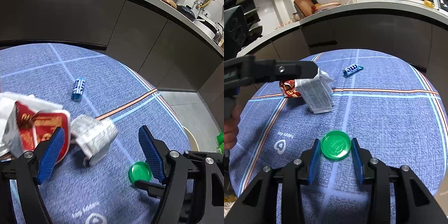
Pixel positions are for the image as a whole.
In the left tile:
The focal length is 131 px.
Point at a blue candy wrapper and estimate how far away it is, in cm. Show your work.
Position in the image: (78, 88)
Edge pixels: (75, 101), (81, 77)
Span in the image = √((81 − 75)² + (101 − 77)²) = 25 px
Real span ≈ 4.3 cm
Distance = focal length × real span / span in the image = 131 × 4.3 / 25 = 22.5 cm
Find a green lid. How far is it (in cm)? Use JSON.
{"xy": [139, 171], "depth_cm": 16.2}
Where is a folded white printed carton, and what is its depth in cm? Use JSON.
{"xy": [94, 136], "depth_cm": 11.8}
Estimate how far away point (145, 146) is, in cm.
9.8
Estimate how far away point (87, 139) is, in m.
0.116
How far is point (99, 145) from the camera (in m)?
0.119
